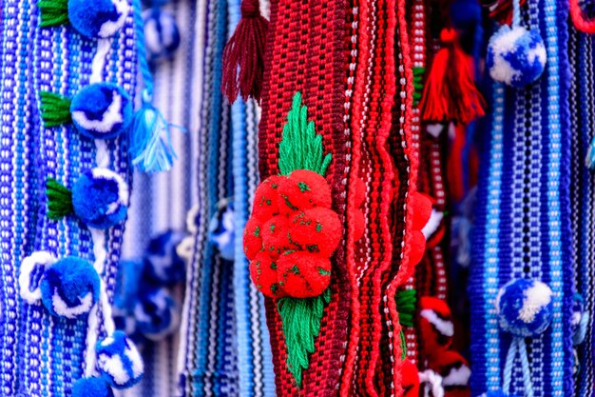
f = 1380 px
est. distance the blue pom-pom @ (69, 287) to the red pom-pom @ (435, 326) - 20 cm
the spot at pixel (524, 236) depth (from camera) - 73 cm
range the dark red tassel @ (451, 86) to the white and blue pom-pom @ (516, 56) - 4 cm
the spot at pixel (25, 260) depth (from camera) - 69 cm
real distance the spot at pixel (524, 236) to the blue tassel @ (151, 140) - 20 cm
